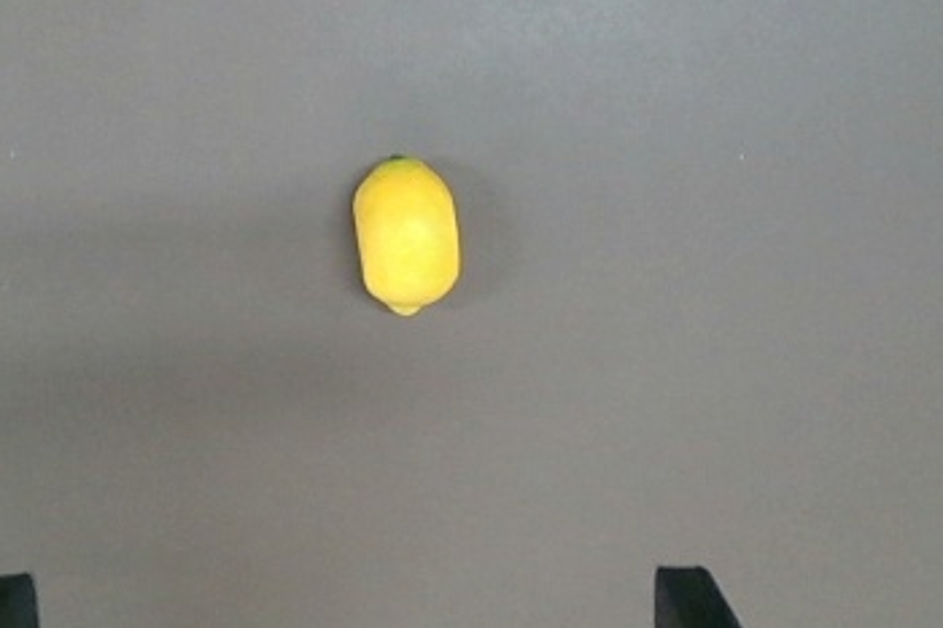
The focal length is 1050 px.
In the wrist camera, up or down from the end effector centerline, how far is the lemon at (405, 211)? Use centimeters. No need to be exact. up by 1
sideways move needed to align with the lemon at (405, 211)? Use centimeters. No need to be exact. right by 1
What is the depth value of the lemon at (405, 211)? Use centimeters. No need to be exact. 58
